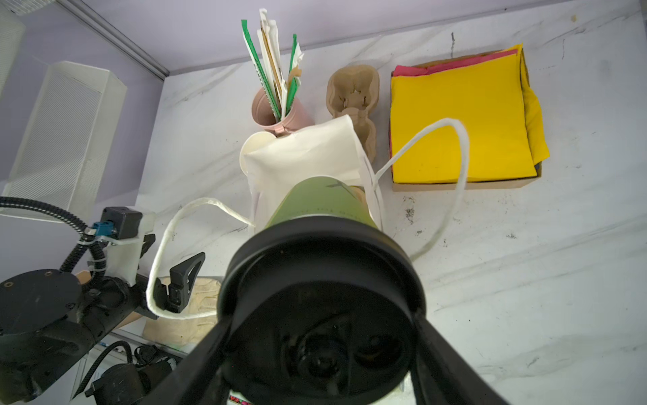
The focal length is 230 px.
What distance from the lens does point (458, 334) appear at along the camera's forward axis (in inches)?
14.26

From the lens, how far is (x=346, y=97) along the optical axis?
0.497m

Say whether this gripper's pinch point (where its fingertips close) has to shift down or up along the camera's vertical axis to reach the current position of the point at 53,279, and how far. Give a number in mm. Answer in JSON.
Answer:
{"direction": "down", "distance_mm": 24}

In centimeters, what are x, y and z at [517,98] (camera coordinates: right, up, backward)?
(32.0, 14.7, -36.5)

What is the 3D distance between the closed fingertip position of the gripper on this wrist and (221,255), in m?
0.504

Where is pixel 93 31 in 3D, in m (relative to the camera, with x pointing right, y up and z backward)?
(-0.606, 0.410, -0.605)

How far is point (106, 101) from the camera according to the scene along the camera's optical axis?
0.509 metres

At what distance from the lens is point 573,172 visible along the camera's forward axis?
1.175 feet

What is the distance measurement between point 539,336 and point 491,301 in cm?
6.9

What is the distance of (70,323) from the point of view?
0.709ft

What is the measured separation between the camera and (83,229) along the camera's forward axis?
27.3 cm

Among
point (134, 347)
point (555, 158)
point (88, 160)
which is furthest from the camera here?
point (134, 347)

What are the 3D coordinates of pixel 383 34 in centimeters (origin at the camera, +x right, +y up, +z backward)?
(14.6, 34.7, -52.1)

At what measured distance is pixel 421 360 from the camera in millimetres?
80

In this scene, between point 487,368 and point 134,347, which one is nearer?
point 487,368

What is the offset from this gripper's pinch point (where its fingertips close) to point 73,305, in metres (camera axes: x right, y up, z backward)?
(-0.231, -0.047, -0.119)

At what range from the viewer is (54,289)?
21.0cm

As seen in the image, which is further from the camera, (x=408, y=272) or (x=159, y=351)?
(x=159, y=351)

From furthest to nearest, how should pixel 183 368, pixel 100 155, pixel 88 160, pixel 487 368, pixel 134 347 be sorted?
pixel 134 347 > pixel 100 155 > pixel 88 160 > pixel 487 368 > pixel 183 368

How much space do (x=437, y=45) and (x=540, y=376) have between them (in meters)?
0.557

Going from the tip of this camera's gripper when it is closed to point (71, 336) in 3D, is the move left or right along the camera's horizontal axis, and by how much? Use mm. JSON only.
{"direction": "left", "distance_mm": 236}

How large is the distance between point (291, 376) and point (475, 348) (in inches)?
16.05

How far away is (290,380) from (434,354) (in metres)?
0.048

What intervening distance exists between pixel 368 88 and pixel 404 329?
47.1cm

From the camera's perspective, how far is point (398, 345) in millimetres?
76

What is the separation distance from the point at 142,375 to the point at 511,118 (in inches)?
31.17

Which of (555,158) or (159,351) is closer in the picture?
(555,158)
